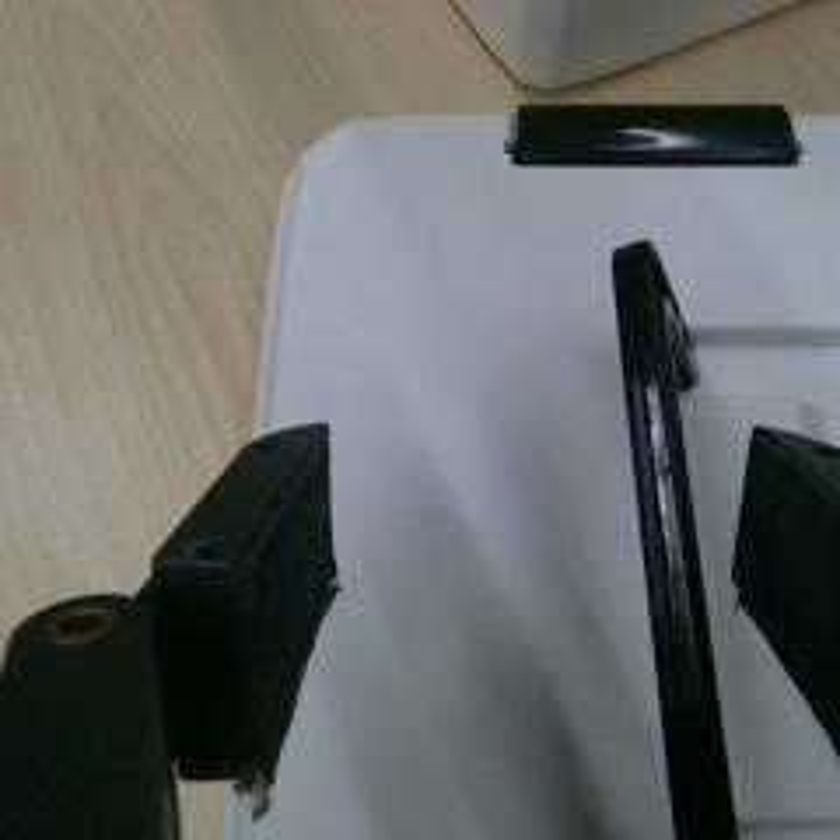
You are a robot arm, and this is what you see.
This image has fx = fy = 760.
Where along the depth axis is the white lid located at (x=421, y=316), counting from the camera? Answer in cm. 17 centimetres or so.
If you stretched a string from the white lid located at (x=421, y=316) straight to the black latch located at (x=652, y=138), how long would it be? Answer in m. I'd say 0.07 metres.
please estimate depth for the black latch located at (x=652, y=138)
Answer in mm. That's 184 millimetres.
